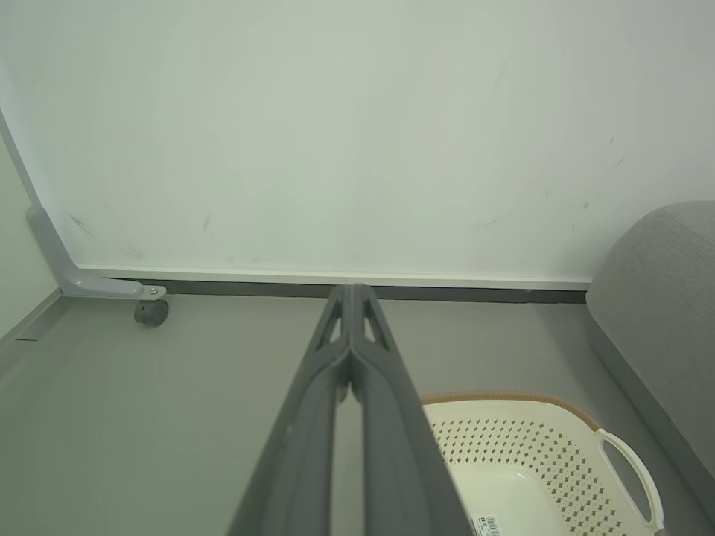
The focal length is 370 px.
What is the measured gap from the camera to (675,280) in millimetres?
515

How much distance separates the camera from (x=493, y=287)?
809mm

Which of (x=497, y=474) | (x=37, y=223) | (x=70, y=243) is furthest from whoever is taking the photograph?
(x=70, y=243)

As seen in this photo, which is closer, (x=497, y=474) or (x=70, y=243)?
(x=497, y=474)

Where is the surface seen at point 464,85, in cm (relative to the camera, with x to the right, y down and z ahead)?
(17.8, -30.2, 60.5)

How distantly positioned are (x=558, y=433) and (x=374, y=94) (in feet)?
1.93

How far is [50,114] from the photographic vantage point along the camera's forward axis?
602mm

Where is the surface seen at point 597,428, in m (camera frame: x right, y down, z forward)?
(0.303, 0.202, 0.439)

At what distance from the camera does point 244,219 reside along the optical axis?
722 mm

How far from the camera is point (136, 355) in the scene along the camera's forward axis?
0.66 meters

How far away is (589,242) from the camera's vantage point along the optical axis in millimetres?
771

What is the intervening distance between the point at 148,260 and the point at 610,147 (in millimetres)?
946

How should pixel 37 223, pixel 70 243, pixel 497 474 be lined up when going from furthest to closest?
pixel 70 243, pixel 37 223, pixel 497 474

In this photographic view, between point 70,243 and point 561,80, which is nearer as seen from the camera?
point 561,80

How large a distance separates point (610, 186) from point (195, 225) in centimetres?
82.6

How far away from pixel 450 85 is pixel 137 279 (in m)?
0.74

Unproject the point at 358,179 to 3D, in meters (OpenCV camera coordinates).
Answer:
(0.004, -0.168, 0.685)

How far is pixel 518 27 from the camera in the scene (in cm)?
56.2

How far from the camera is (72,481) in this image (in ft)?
1.56

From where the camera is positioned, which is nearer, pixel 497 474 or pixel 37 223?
pixel 497 474

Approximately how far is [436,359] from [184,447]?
469 mm

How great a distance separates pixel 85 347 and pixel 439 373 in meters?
0.69

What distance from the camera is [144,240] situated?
0.74 metres
